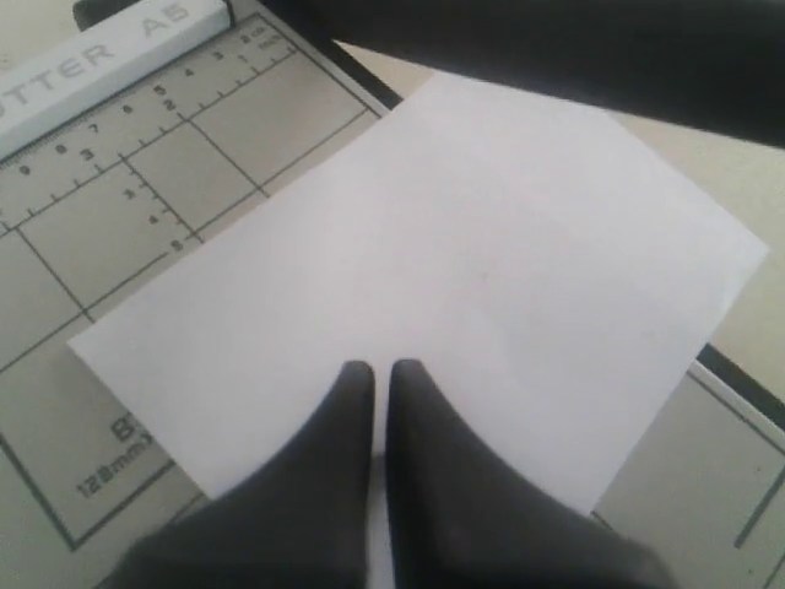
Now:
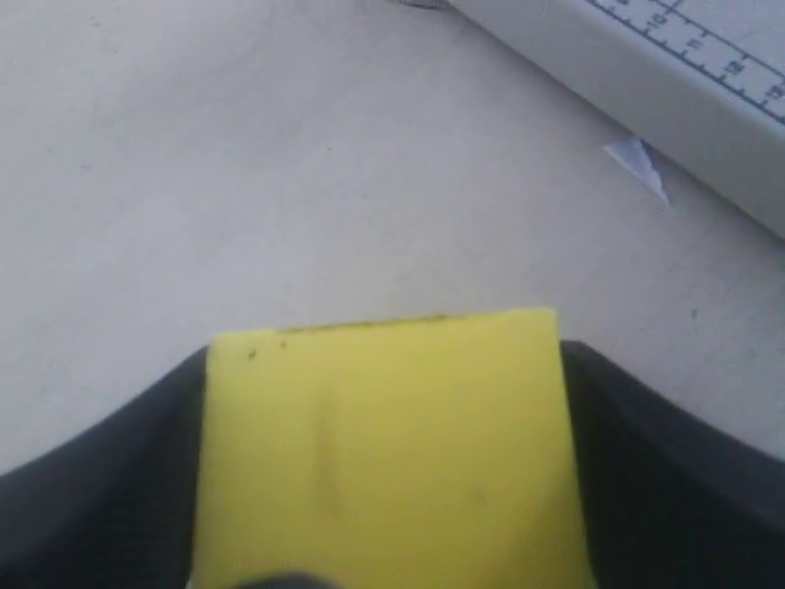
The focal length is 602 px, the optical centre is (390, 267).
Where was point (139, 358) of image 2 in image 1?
out of view
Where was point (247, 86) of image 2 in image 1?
out of view
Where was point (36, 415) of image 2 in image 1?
out of view
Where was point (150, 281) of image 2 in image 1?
out of view
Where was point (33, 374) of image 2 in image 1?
out of view
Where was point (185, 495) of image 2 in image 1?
on the gripper
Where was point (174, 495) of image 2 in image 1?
on the gripper
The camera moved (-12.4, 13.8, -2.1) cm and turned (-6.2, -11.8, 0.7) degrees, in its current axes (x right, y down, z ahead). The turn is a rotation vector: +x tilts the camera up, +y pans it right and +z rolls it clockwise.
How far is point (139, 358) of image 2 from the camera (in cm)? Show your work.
Match in image 1: out of view, so can't triangulate
Estimated depth ≈ 16.9 cm
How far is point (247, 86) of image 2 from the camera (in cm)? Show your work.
Match in image 1: out of view, so can't triangulate
Estimated depth ≈ 20.0 cm
